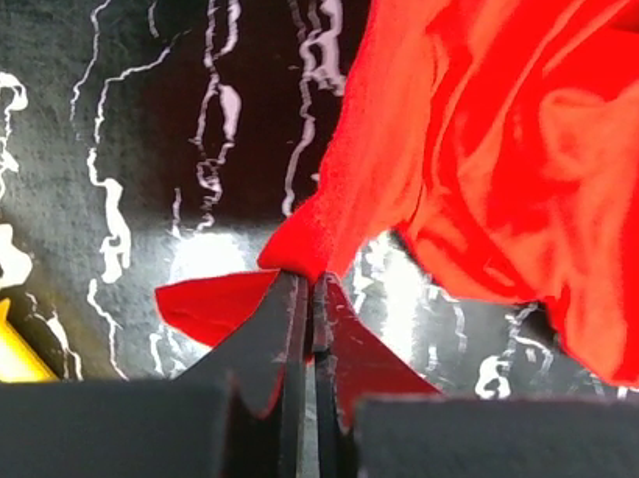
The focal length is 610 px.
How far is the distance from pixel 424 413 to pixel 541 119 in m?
0.341

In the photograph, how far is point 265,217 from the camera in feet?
1.078

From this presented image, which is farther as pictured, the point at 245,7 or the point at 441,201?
the point at 441,201

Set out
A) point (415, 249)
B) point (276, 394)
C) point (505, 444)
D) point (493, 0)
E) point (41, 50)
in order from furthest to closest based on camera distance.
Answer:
point (415, 249) → point (493, 0) → point (41, 50) → point (276, 394) → point (505, 444)

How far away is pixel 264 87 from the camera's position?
30.9 cm

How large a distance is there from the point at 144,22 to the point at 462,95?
17.2 centimetres

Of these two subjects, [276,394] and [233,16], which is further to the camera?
[233,16]

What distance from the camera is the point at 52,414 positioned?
33 mm

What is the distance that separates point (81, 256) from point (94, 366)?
6.0 cm

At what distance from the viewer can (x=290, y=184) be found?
12.95 inches

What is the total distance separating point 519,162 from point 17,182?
268 millimetres

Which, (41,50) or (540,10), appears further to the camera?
(540,10)

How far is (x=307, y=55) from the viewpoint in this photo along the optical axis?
12.31 inches

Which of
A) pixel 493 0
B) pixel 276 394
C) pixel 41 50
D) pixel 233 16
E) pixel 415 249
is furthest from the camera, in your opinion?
pixel 415 249

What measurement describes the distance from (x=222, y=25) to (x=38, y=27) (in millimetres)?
83

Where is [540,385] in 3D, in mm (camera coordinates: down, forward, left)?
(105, 443, -159)

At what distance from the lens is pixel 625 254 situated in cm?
39.1

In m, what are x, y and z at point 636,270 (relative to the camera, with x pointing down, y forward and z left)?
(0.020, 0.391, -0.205)

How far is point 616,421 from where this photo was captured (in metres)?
0.033

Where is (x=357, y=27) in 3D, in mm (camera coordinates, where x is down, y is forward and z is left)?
(-113, 319, -20)

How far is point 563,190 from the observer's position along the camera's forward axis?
1.200 feet

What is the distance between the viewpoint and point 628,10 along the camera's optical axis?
35.4 centimetres
